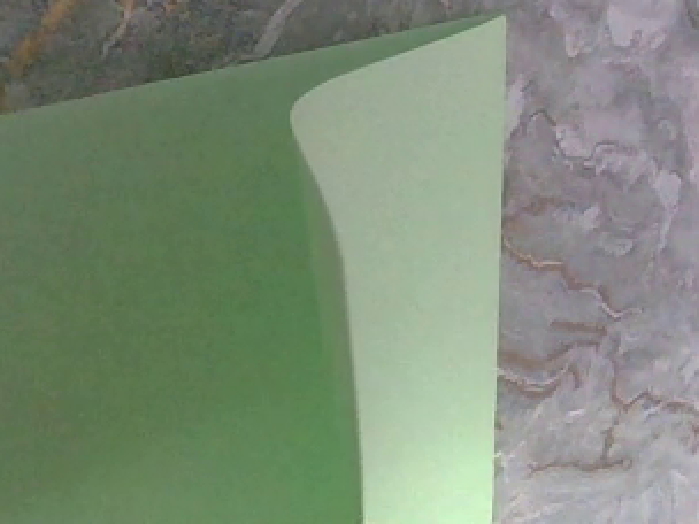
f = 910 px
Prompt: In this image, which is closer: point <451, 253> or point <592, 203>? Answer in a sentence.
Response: From the camera's viewpoint, the closer of point <451, 253> and point <592, 203> is point <451, 253>.

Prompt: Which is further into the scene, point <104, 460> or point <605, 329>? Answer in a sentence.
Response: Out of point <104, 460> and point <605, 329>, the one further from the camera is point <605, 329>.

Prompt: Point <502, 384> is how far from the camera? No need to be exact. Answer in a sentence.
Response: The distance between the lens and point <502, 384> is 16 centimetres.

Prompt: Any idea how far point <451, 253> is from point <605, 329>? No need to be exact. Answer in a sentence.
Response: As the crow flies, point <451, 253> to point <605, 329> is 6 centimetres.

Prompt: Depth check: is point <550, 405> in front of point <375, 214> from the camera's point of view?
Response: No.

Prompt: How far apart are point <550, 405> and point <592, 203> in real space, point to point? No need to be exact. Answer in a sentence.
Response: Going straight from point <550, 405> to point <592, 203> covers 4 centimetres.

